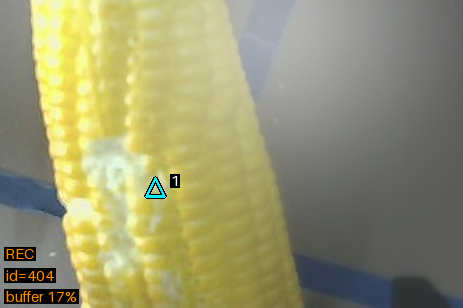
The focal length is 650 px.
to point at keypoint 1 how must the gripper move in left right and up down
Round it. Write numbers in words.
One centimetre left; four centimetres up
